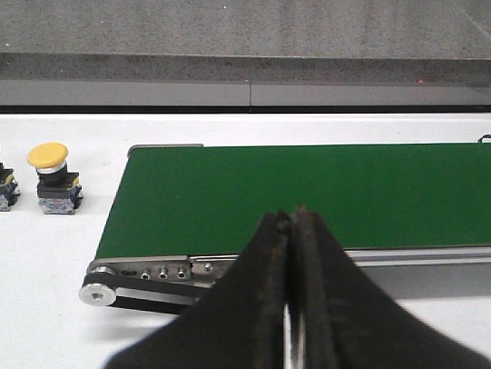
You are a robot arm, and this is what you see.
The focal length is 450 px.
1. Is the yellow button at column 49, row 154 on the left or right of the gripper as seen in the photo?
Left.
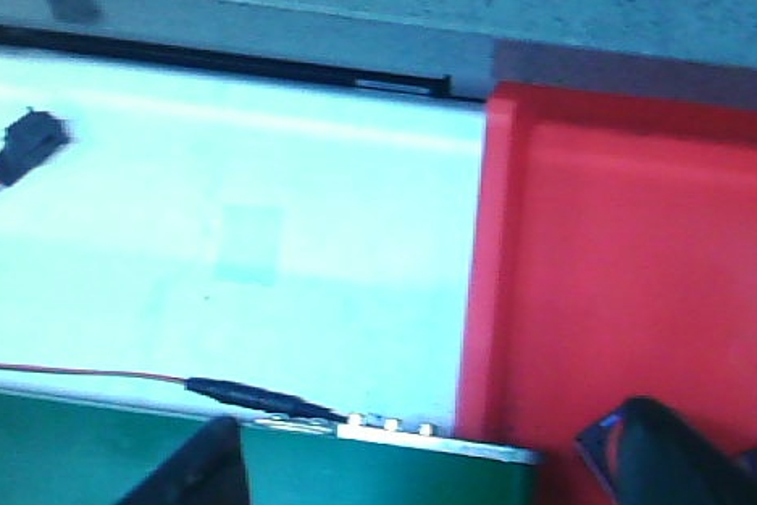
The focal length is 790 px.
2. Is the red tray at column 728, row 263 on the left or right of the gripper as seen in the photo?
Right.
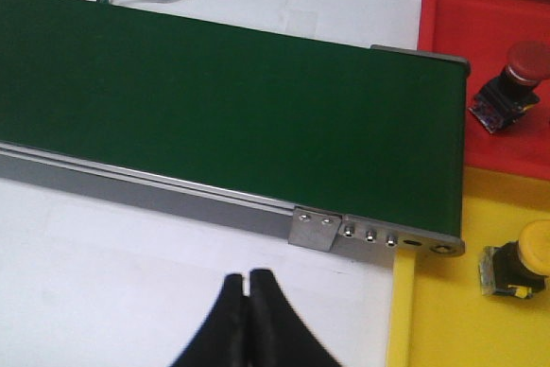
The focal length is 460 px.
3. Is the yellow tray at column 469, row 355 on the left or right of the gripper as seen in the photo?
Right.
